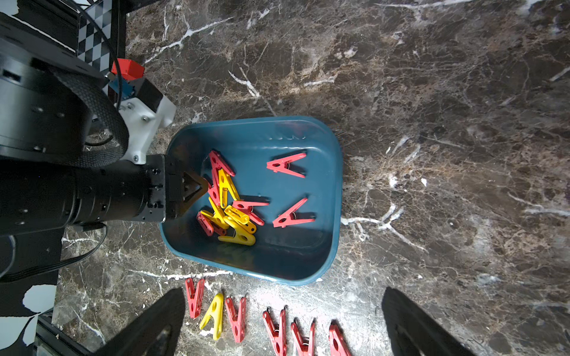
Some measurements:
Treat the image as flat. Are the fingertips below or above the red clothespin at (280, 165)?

Below.

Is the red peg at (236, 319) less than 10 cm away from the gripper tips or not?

No.

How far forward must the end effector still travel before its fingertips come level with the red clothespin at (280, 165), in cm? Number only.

19.6

